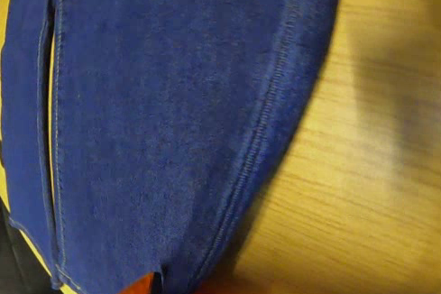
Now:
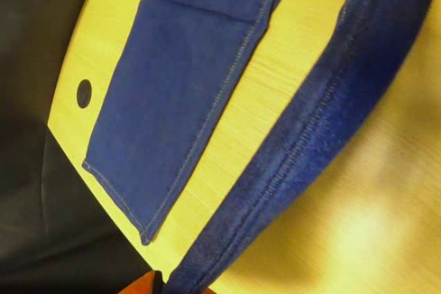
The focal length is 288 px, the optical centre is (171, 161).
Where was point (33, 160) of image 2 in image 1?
out of view
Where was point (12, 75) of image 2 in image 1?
out of view
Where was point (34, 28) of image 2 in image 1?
out of view
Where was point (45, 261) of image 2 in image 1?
out of view
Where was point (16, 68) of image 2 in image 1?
out of view
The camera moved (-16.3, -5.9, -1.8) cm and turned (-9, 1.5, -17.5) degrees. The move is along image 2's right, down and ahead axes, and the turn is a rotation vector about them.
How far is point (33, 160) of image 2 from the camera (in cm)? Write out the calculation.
In image 1: out of view, so can't triangulate
Depth ≈ 62.2 cm
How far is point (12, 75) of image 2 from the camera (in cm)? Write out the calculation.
In image 1: out of view, so can't triangulate
Depth ≈ 46.1 cm
